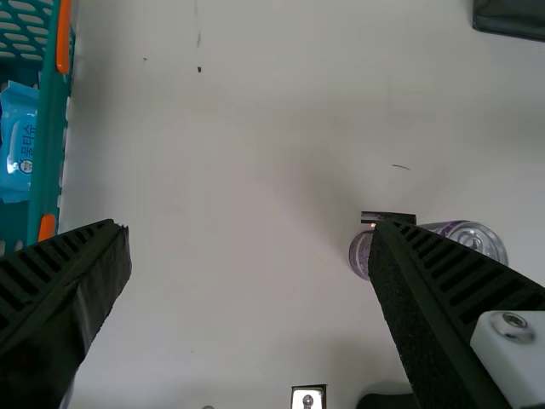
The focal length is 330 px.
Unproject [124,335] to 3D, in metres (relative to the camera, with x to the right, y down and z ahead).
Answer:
(-0.142, 0.131, 0.317)

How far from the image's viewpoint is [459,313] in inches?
2.86

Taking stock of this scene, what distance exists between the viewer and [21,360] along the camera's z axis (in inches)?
2.52

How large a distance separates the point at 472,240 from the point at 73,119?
377 millimetres

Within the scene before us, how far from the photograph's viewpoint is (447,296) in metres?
0.08

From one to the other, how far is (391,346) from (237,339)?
0.559 feet

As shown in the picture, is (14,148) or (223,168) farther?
(14,148)

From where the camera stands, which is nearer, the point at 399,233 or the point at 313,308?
the point at 399,233

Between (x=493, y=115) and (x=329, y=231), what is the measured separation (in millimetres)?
275

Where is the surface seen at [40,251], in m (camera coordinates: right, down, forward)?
(-0.065, 0.015, 0.092)

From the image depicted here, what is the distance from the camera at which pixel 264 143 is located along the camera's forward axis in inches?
14.44

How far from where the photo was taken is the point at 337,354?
35.2 cm

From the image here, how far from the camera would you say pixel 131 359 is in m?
0.32

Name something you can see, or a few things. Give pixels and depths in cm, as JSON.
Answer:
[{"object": "can", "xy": [479, 238], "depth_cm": 24.3}]

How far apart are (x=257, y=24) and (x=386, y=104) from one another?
179 millimetres

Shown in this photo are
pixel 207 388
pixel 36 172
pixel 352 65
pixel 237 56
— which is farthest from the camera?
pixel 352 65

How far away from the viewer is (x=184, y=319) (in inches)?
12.93

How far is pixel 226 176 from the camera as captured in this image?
0.35 m
